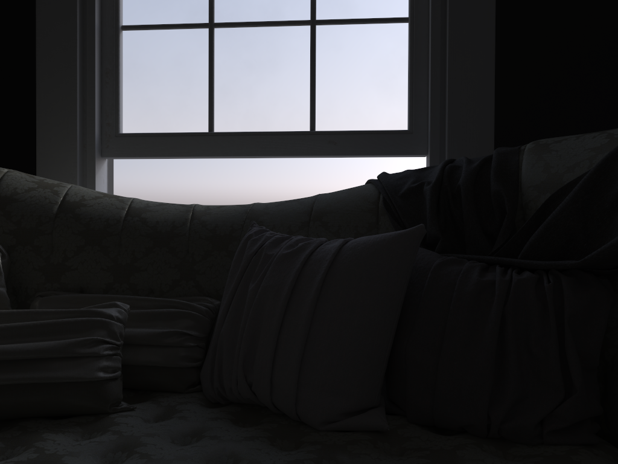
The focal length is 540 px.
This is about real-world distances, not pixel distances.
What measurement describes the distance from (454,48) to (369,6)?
1.33 ft

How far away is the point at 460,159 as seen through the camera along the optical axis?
1.61m

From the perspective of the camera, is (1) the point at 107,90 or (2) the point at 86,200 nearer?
(2) the point at 86,200

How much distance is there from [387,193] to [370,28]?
0.96m

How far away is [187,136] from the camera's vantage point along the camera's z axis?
2233 millimetres

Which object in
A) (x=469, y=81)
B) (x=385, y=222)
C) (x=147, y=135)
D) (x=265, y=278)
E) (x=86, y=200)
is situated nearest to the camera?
(x=265, y=278)

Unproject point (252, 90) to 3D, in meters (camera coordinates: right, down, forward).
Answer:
(-0.24, -0.63, 2.24)

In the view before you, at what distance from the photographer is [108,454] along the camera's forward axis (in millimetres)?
1010

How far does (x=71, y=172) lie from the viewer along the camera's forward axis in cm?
219

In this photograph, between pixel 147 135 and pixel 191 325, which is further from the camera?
pixel 147 135

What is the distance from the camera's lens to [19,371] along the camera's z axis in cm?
113

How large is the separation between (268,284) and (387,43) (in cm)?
137

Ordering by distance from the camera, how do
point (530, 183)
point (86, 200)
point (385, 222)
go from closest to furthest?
point (530, 183) → point (385, 222) → point (86, 200)

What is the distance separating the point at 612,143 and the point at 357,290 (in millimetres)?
697

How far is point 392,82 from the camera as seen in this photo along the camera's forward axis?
2188 mm

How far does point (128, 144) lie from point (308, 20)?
2.99ft

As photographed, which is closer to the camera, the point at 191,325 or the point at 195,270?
the point at 191,325

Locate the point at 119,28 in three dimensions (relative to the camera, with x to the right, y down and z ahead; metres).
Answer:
(-0.80, -0.91, 2.26)

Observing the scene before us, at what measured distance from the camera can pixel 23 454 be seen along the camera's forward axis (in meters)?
0.98

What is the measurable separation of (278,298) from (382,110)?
1.23 meters

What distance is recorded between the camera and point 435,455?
984 mm

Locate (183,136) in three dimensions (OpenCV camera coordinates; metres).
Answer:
(-0.52, -0.44, 2.24)

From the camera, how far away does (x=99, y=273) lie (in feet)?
5.19
